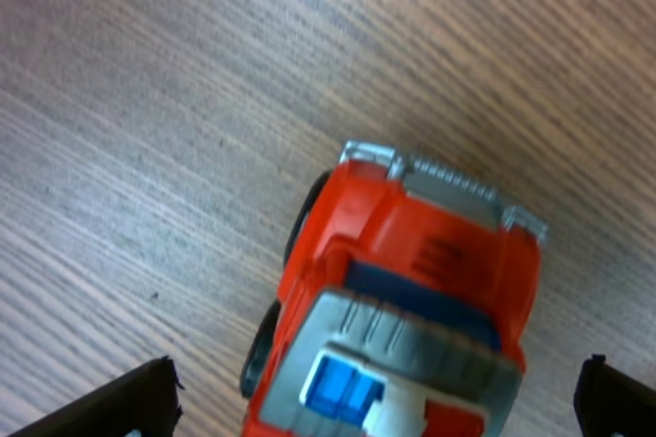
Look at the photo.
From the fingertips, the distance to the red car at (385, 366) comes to 3.0 cm.
